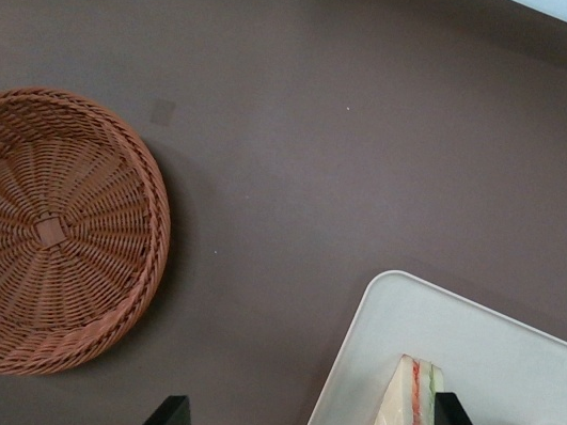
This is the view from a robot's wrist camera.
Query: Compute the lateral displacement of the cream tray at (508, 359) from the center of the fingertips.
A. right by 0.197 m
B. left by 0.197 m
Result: A. right by 0.197 m
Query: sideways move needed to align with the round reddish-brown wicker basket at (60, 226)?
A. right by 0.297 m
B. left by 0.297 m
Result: B. left by 0.297 m
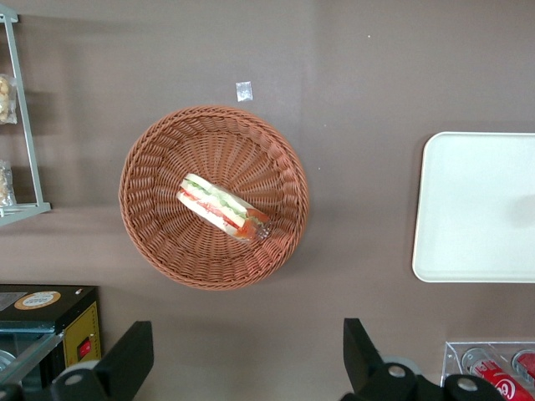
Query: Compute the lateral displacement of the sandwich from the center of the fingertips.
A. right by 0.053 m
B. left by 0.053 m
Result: B. left by 0.053 m
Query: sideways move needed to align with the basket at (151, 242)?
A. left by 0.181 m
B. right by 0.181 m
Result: A. left by 0.181 m
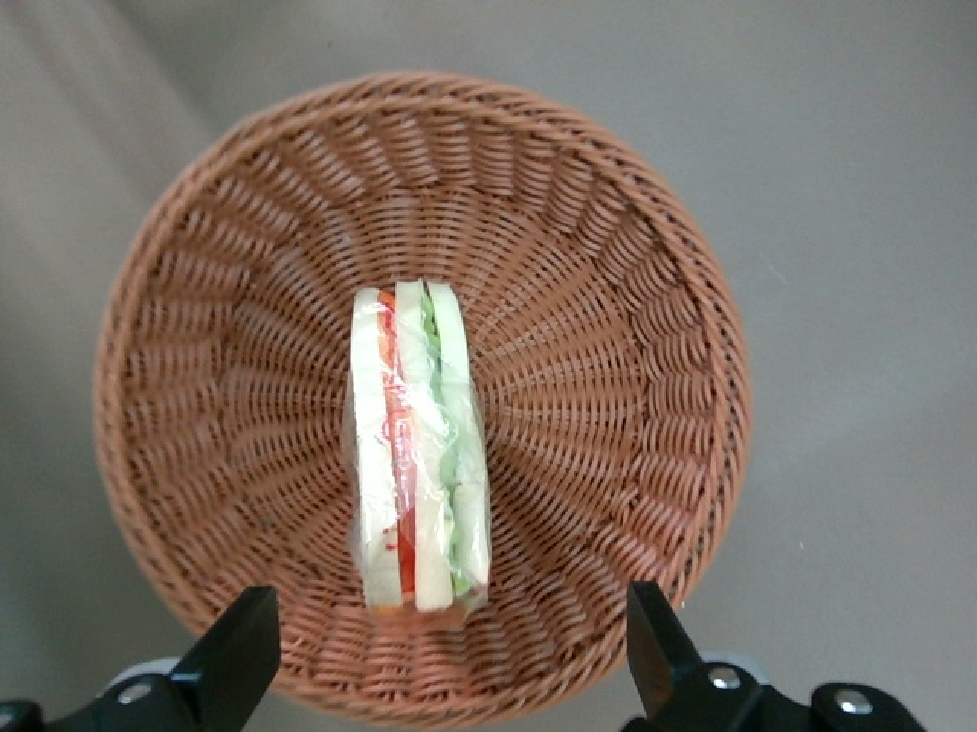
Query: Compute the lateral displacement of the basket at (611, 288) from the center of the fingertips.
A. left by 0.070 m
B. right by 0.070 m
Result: B. right by 0.070 m
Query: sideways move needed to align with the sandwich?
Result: Left by 0.014 m
